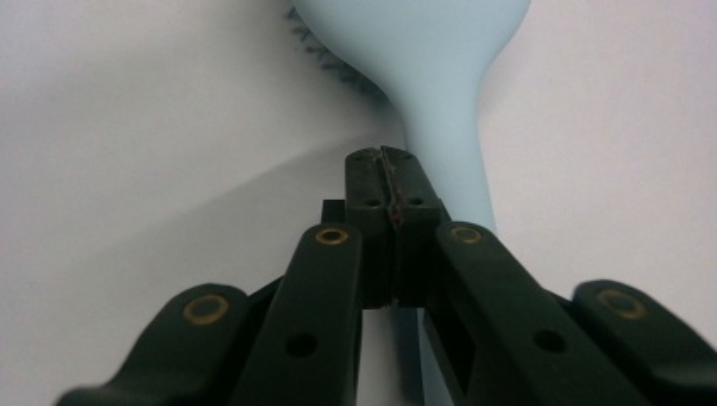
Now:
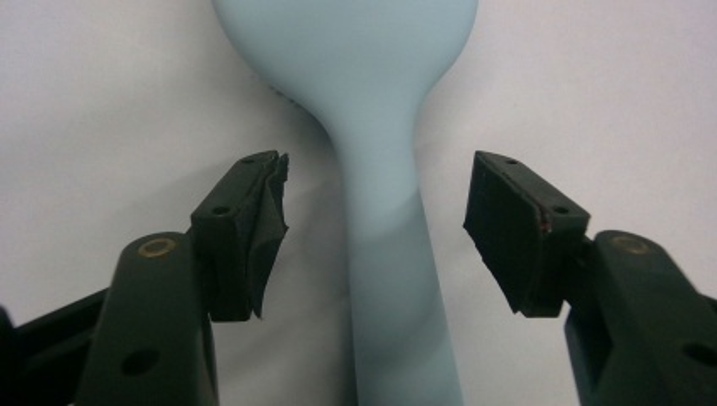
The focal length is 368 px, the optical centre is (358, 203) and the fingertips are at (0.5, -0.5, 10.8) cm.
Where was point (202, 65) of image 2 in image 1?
[246, 36]
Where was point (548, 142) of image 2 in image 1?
[581, 117]
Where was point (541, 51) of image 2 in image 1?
[576, 27]
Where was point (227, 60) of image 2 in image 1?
[274, 32]
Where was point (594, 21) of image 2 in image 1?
out of view
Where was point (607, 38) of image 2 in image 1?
[635, 14]
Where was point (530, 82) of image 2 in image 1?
[565, 57]
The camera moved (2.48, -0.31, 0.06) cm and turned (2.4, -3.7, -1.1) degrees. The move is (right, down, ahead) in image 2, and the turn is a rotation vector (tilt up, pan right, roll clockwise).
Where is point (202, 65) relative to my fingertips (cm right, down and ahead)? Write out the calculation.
Same point in image 1: (246, 36)
Lens distortion: small
Without the rotation = (246, 36) rotated by (-2.4, 3.7, 1.1) degrees = (276, 55)
Parallax in x = 276 - 202 = 74 px
Pixels from centre = 276 - 358 = -82 px
Depth = (focal length × move right - pixels from centre × move ahead) / parallax = (368 × 2.48 - (-82) × 0.06) / 74 = (912.64 - (-4.92)) / 74 = 917.56 / 74 = 12.4 cm
Right of the camera = (x - centre x) × depth / focal length = (202 - 358) × 12.4 / 368 = -5.3 cm
Down from the camera = (y - centre y) × depth / focal length = (65 - 203) × 12.4 / 368 = -4.7 cm
From the fingertips = (right, down, depth) - fingertips = (-5.3, -4.7, 12.4) - (0.5, -0.5, 10.8) = (-5.8, -4.2, 1.6) cm
Would closing now pinch that exact spot? no
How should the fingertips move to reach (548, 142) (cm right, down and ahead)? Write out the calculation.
Same point in image 1: (581, 117)
Lens distortion: small
Without the rotation = (581, 117) rotated by (-2.4, 3.7, 1.1) degrees = (614, 134)
Parallax in x = 614 - 548 = 66 px
Pixels from centre = 614 - 358 = 256 px
Depth = (focal length × move right - pixels from centre × move ahead) / parallax = (368 × 2.48 - 256 × 0.06) / 66 = (912.64 - 15.36) / 66 = 897.28 / 66 = 13.6 cm
Right of the camera = (x - centre x) × depth / focal length = (548 - 358) × 13.6 / 368 = 7.0 cm
Down from the camera = (y - centre y) × depth / focal length = (142 - 203) × 13.6 / 368 = -2.3 cm
From the fingertips = (right, down, depth) - fingertips = (7.0, -2.3, 13.6) - (0.5, -0.5, 10.8) = (6.5, -1.8, 2.8) cm
Would closing now pinch that exact spot? no
